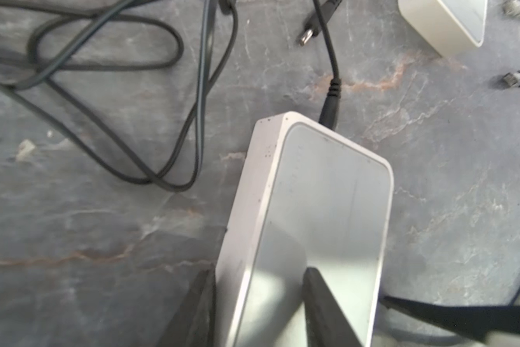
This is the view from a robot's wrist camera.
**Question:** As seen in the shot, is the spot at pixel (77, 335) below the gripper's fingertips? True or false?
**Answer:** True.

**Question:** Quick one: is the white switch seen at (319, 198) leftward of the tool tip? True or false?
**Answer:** False.

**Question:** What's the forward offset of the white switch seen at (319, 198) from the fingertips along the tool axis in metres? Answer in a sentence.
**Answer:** In the pointing direction, the distance still to close between the jaws and the white switch seen at (319, 198) is 0.019 meters.

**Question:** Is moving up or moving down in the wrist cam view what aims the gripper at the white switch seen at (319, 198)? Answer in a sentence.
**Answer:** In this camera frame, the fingers aim at the white switch seen at (319, 198) once they move up.

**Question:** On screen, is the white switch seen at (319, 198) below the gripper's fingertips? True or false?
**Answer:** False.

